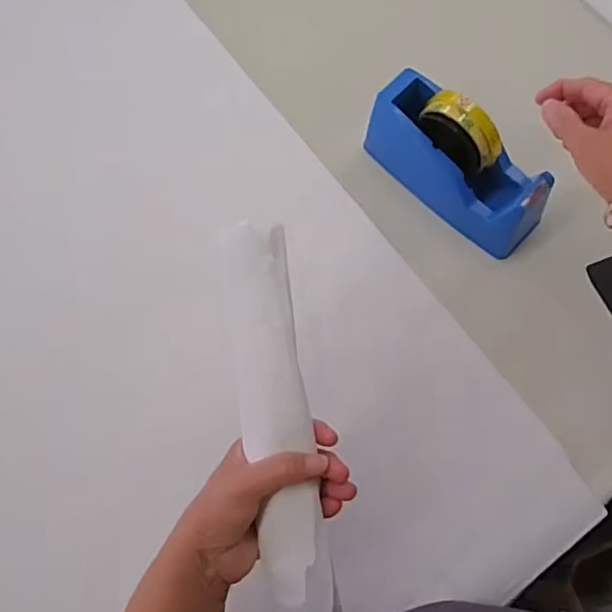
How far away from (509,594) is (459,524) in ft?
0.234

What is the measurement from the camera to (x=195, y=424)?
781 millimetres

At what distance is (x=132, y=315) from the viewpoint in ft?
2.408

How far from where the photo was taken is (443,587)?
53.0 centimetres

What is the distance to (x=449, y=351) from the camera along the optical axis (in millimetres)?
574

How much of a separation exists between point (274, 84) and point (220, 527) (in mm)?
620

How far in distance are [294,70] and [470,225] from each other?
0.386 meters

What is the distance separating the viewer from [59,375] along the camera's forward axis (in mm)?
683

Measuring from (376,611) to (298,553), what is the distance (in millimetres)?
199

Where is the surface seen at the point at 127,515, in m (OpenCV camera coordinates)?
(-0.206, 0.246, 0.712)

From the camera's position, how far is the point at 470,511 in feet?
1.782

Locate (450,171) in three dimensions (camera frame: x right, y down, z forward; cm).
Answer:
(14.2, -13.2, 54.9)

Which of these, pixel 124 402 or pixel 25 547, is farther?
pixel 124 402

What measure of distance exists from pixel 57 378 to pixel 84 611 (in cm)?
24.9

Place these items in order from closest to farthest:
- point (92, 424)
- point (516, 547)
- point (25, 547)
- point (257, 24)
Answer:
1. point (516, 547)
2. point (25, 547)
3. point (92, 424)
4. point (257, 24)

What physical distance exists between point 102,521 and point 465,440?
0.422 m

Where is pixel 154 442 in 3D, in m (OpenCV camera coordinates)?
(-0.185, 0.169, 0.745)

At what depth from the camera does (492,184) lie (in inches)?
22.46

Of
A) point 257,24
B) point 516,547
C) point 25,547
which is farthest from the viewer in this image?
point 257,24

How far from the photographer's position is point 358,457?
0.577m

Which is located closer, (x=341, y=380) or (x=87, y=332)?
(x=341, y=380)

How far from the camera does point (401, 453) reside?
574 mm

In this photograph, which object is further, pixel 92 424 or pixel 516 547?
pixel 92 424
